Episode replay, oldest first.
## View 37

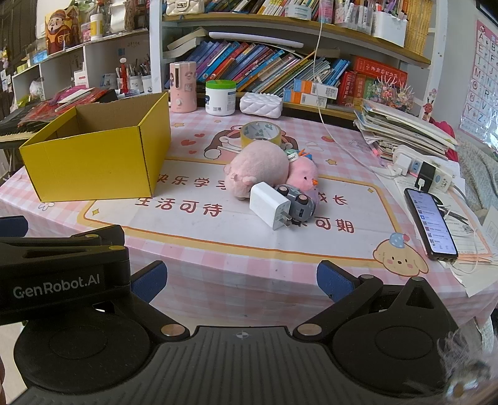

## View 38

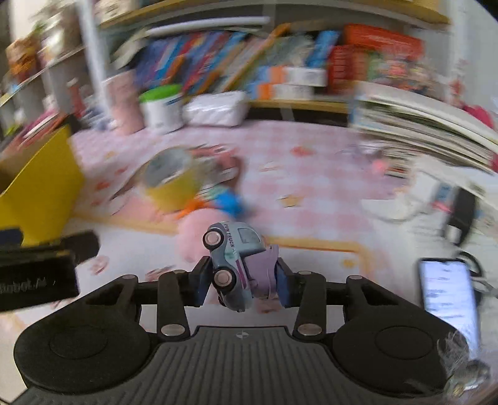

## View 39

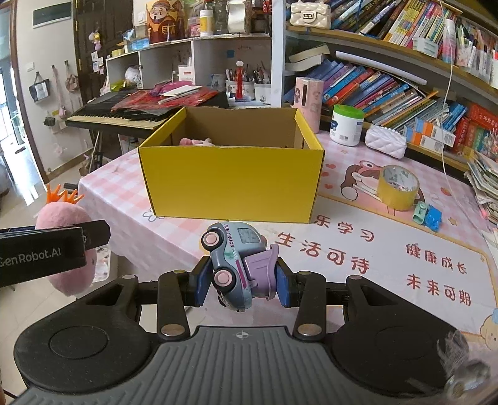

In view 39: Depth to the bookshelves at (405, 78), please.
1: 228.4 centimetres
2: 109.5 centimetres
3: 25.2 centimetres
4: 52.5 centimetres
4
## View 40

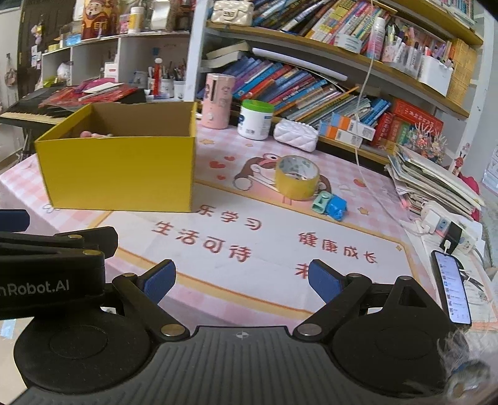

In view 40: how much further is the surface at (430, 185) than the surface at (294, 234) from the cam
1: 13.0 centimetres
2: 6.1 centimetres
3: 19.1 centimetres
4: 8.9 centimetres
4
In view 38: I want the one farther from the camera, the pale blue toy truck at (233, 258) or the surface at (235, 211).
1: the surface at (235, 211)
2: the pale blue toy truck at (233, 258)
1
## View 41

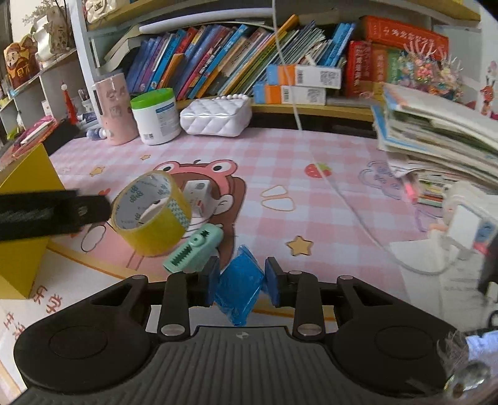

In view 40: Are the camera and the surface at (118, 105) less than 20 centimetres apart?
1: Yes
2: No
2
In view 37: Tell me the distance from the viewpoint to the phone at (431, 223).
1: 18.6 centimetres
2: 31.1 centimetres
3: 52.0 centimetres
2
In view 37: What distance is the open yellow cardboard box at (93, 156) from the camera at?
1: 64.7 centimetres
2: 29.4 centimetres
2
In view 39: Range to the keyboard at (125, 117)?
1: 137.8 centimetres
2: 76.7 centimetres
2
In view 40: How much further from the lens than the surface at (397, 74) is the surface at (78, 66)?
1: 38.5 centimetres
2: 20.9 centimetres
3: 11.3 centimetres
1
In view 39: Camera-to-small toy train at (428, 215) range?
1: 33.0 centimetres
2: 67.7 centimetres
1
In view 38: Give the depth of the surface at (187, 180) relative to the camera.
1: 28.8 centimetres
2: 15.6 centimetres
1
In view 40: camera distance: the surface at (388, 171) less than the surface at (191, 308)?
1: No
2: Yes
1
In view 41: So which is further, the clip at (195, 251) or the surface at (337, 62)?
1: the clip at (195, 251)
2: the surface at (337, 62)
2
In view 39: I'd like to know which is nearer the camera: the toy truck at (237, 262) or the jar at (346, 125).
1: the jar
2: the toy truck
2
